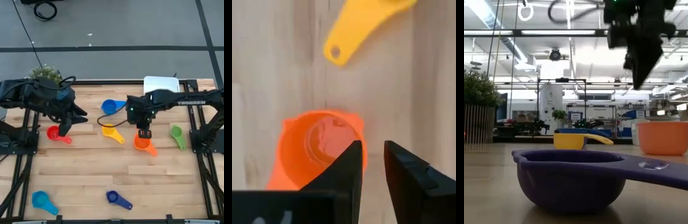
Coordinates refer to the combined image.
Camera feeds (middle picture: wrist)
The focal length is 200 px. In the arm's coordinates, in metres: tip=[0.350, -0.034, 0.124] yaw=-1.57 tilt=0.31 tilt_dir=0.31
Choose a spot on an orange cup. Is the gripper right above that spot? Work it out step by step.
Orange cup: at (318, 146)
Spot straight below the gripper: (375, 122)
Gap right in the image ≈ -0.067 m
Gap up in the image ≈ -0.029 m
Image right, in the arm's axes = (cos(yaw), sin(yaw)) = (cos(-1.57), sin(-1.57)) = (0.001, -1.000)
Image up, in the arm's axes = (-sin(yaw), cos(yaw)) = (1.000, 0.001)
Move = gap right · image right + gap up · image up = -0.067 · (0.001, -1.000) + (-0.029) · (1.000, 0.001) = (-0.029, 0.067) m
New position = tip + move = (0.350, -0.034) + (-0.029, 0.067) = (0.321, 0.033) m
Distance to move = √((-0.029)² + 0.067²) = 0.073 m
Lined up (within 0.02 m)? 0.073 ≥ 0.02, so no
